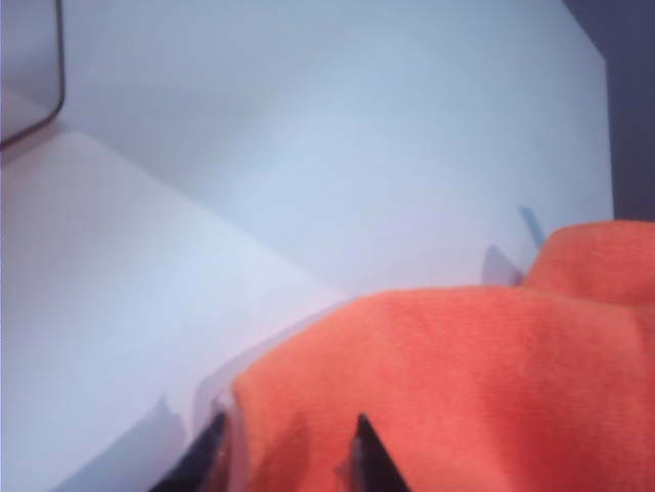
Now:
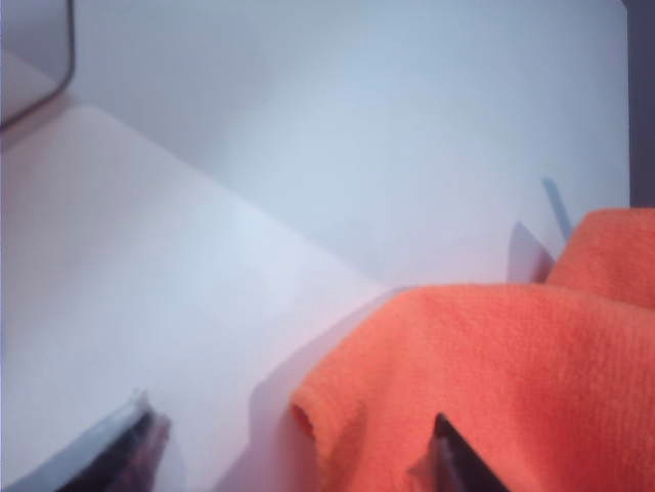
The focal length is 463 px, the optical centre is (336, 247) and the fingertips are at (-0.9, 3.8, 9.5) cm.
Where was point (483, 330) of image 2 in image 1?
[445, 331]
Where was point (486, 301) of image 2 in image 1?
[447, 303]
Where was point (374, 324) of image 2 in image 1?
[329, 325]
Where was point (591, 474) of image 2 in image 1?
[552, 467]
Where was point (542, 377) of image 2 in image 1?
[503, 375]
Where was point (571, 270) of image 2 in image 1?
[539, 281]
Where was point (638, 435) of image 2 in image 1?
[595, 421]
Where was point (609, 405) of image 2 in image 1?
[566, 394]
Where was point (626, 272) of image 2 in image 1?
[587, 280]
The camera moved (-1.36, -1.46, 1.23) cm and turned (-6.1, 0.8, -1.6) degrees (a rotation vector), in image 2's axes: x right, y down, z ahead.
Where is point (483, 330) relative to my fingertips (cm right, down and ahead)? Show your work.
Same point in image 1: (445, 331)
Lens distortion: small
Without the rotation = (445, 331) rotated by (6.1, -0.8, 1.6) degrees = (435, 284)
Shift in x = 435 - 483 = -48 px
Pixels from centre = 435 - 336 = 99 px
Depth = (focal length × move right - pixels from centre × move ahead) / shift = (463 × (-1.36) - 99 × 1.23) / (-48) = (-629.68 - 121.77) / (-48) = -751.45 / (-48) = 15.7 cm
Right of the camera = (x - centre x) × depth / focal length = (483 - 336) × 15.7 / 463 = 5.0 cm
Down from the camera = (y - centre y) × depth / focal length = (330 - 247) × 15.7 / 463 = 2.8 cm
From the fingertips = (right, down, depth) - fingertips = (5.0, 2.8, 15.7) - (-0.9, 3.8, 9.5) = (5.9, -1.0, 6.2) cm
Between the fingers? no
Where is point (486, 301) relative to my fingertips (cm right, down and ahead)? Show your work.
Same point in image 1: (447, 303)
Lens distortion: small
Without the rotation = (447, 303) rotated by (6.1, -0.8, 1.6) degrees = (438, 256)
Shift in x = 438 - 486 = -48 px
Pixels from centre = 438 - 336 = 102 px
Depth = (focal length × move right - pixels from centre × move ahead) / shift = (463 × (-1.36) - 102 × 1.23) / (-48) = (-629.68 - 125.46) / (-48) = -755.14 / (-48) = 15.7 cm
Right of the camera = (x - centre x) × depth / focal length = (486 - 336) × 15.7 / 463 = 5.1 cm
Down from the camera = (y - centre y) × depth / focal length = (301 - 247) × 15.7 / 463 = 1.8 cm
From the fingertips = (right, down, depth) - fingertips = (5.1, 1.8, 15.7) - (-0.9, 3.8, 9.5) = (6.0, -2.0, 6.2) cm
Between the fingers? no
